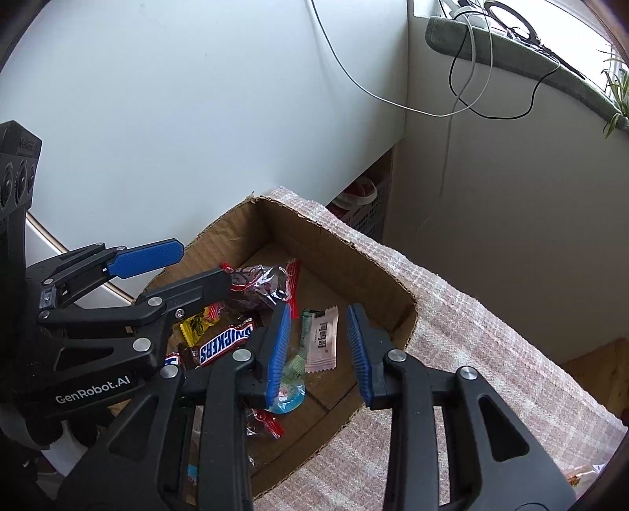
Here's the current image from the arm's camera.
In the comparison between the brown cardboard box at (354, 255) and the point at (392, 108), the closer to the camera is the brown cardboard box at (354, 255).
From the camera's viewpoint, the farther of the point at (438, 85) and the point at (210, 255) is the point at (438, 85).
In the real scene, the point at (289, 253) and the brown cardboard box at (354, 255) are separated by 0.088 m, point to point.
The actual distance between the point at (210, 255) and the point at (438, 85) is close to 0.491 m.
The camera sees the point at (289, 253) at a depth of 0.230 m.
The depth at the point at (302, 429) is 0.145 m.
From the camera's viewpoint, the farther of the point at (187, 95) and the point at (200, 149) is the point at (200, 149).
distance from the point at (187, 95) to the point at (392, 108) is roughly 0.403 m
